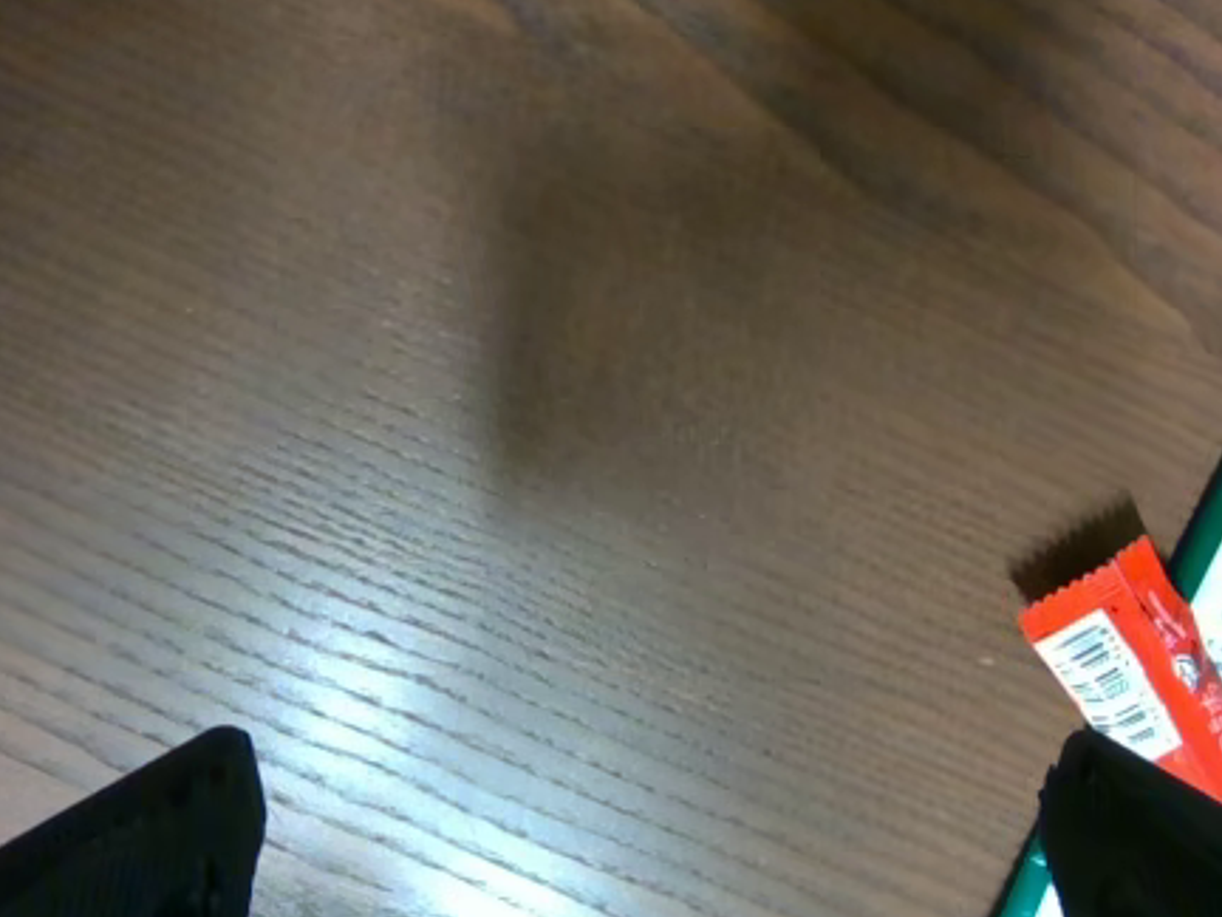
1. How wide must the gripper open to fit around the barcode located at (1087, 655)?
15 mm.
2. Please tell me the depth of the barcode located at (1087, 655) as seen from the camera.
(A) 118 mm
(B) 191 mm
B
